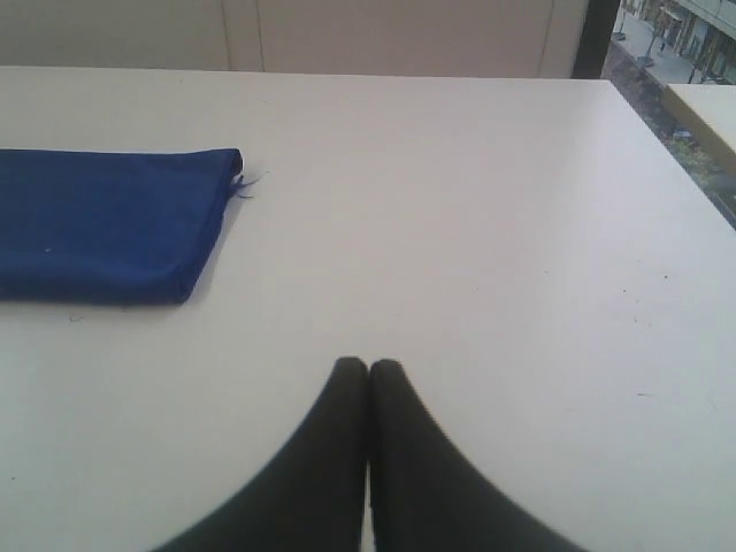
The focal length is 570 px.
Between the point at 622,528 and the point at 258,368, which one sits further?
the point at 258,368

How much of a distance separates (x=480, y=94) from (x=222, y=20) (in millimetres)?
374

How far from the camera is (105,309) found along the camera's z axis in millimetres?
363

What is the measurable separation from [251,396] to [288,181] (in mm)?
231

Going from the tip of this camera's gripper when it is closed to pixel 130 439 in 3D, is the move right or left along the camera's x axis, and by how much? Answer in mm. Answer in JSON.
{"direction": "left", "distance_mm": 118}

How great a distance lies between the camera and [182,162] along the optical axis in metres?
0.485

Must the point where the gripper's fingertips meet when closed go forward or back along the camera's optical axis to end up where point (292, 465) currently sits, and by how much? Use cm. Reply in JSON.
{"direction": "back", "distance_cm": 4.3}

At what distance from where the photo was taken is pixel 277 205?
46.2cm

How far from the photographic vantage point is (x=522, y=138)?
556mm

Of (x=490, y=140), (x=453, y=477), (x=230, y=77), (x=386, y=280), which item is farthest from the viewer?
(x=230, y=77)

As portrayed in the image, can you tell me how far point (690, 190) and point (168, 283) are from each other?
419 millimetres

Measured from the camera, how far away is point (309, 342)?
33.9 centimetres

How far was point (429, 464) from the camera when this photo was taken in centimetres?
7.8

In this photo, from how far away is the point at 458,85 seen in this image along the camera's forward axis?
26.51 inches

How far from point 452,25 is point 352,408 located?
0.770 meters

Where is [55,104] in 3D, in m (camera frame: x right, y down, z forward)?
(-0.342, -0.162, 0.630)

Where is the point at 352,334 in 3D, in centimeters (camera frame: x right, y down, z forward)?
(-0.9, 5.0, 34.4)

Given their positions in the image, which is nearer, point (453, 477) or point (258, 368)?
point (453, 477)

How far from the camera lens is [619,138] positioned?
0.555 m

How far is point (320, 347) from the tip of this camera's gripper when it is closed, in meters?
0.218

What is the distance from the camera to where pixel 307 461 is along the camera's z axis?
0.255 ft

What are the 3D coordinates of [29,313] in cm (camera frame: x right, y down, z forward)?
(-21.2, 3.9, 36.0)

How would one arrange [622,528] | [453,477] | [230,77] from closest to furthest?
[453,477] → [622,528] → [230,77]

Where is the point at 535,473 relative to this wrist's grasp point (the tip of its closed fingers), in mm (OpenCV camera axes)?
(80, 73, 150)

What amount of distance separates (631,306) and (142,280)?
12.27 inches

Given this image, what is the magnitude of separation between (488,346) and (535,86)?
0.434 metres

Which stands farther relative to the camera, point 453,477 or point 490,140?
point 490,140
